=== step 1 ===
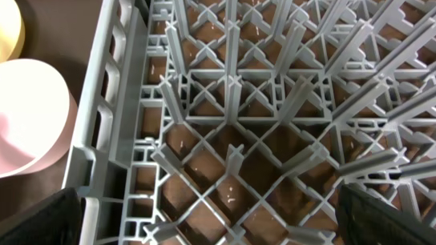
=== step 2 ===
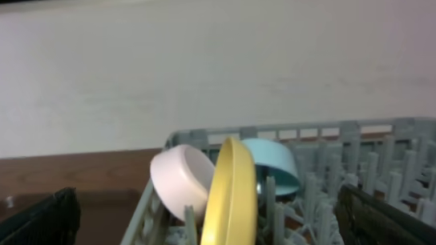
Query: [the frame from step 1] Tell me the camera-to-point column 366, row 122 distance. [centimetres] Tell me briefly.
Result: Its depth is about 27 centimetres.
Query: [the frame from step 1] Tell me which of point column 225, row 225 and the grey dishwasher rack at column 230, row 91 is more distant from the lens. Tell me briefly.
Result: I'd go with point column 225, row 225.
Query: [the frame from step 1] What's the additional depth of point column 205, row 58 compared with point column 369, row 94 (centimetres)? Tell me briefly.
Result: It's 9 centimetres farther away.
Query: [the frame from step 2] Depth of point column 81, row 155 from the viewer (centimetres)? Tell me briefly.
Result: Around 64 centimetres.
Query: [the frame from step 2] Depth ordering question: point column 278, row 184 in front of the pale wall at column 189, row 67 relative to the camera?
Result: Yep
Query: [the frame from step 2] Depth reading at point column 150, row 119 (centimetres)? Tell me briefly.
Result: Estimated at 63 centimetres.
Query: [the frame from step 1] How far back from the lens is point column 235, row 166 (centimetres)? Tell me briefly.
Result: 21 centimetres, roughly.
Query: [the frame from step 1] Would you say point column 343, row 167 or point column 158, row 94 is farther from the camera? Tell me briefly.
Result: Point column 158, row 94.
